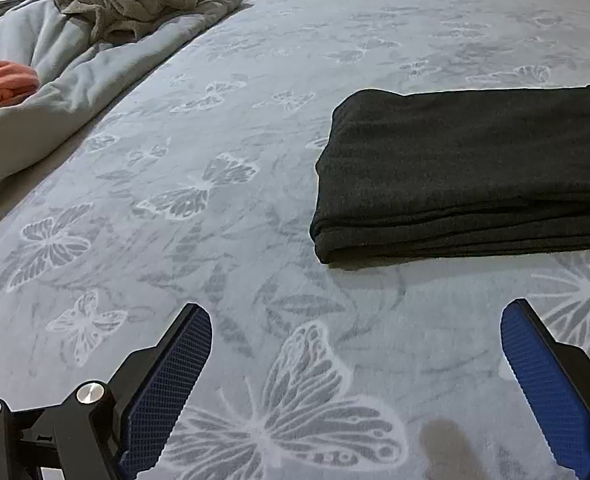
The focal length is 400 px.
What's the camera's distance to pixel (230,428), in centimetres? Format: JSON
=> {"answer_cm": 19.1}
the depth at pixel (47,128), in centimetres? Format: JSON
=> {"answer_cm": 54.0}
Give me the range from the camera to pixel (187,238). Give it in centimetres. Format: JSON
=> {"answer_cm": 31.7}
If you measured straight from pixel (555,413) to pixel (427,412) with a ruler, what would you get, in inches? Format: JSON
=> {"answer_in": 4.3}
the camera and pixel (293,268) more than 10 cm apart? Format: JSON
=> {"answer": true}
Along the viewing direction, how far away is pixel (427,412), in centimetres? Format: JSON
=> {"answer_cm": 17.3}
